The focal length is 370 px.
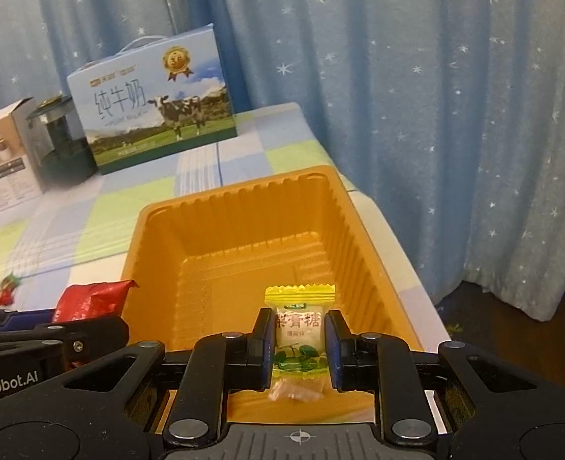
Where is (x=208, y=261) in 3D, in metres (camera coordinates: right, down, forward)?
(-0.081, 0.034, 0.413)

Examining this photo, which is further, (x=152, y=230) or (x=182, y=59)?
(x=182, y=59)

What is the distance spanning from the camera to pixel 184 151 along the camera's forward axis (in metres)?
0.67

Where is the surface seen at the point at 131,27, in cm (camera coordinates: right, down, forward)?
(-32.2, -42.3, 68.0)

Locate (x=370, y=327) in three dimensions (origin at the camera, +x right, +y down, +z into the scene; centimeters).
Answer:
(6.4, 7.1, 26.8)

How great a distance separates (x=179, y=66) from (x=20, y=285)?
42.6 cm

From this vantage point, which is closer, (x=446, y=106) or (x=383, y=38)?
(x=383, y=38)

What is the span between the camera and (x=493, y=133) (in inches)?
33.49

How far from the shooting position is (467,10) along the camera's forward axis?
66.3 centimetres

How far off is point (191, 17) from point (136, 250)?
598 mm

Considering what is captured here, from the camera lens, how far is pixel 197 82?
0.61 m

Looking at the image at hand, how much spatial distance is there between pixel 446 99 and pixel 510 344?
795 millimetres

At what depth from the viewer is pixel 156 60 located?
1.883 feet

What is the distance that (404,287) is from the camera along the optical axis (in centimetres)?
33.2

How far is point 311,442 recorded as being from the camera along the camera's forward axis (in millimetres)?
55

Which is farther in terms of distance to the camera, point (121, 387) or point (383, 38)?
point (383, 38)

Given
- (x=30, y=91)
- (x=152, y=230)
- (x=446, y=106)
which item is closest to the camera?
(x=152, y=230)

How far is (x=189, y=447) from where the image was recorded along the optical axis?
5.4cm

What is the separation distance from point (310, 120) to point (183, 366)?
816mm

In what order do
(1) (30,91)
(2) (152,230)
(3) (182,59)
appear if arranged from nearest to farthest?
1. (2) (152,230)
2. (3) (182,59)
3. (1) (30,91)

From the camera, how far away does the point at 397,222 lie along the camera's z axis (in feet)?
3.26

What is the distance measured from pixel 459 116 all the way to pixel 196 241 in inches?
28.02

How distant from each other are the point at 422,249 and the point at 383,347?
1001 mm
